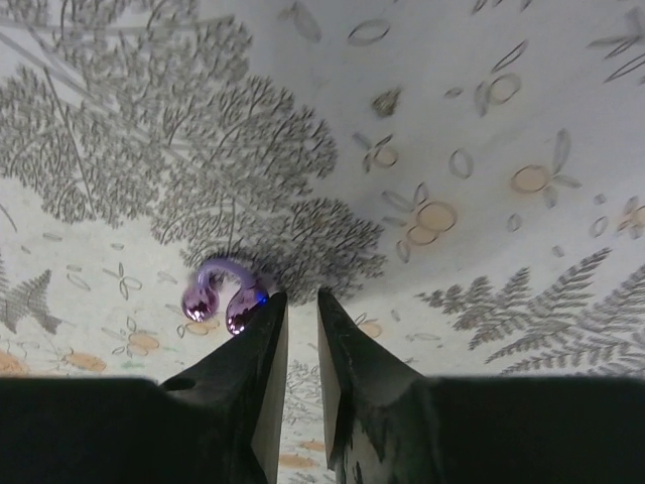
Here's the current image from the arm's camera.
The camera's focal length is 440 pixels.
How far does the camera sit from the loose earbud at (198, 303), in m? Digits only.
0.151
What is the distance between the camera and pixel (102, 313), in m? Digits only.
0.167
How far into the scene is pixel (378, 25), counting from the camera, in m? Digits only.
0.084
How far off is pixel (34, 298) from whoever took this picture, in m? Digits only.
0.163
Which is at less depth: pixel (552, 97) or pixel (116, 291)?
pixel (552, 97)
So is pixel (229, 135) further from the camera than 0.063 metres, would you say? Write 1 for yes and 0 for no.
1
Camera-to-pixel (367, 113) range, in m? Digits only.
0.097
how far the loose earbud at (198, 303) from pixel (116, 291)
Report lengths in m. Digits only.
0.032
